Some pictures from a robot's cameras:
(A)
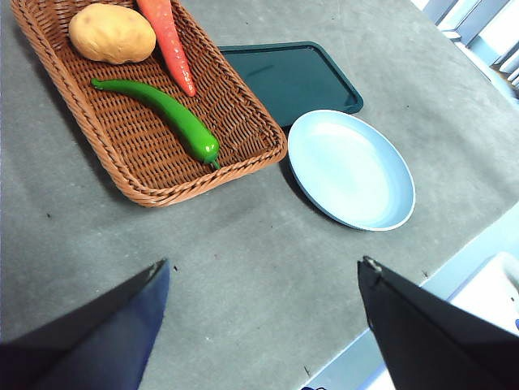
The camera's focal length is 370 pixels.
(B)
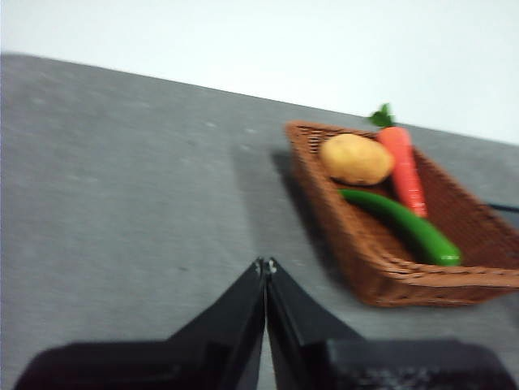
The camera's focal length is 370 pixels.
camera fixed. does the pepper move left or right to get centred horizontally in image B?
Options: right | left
left
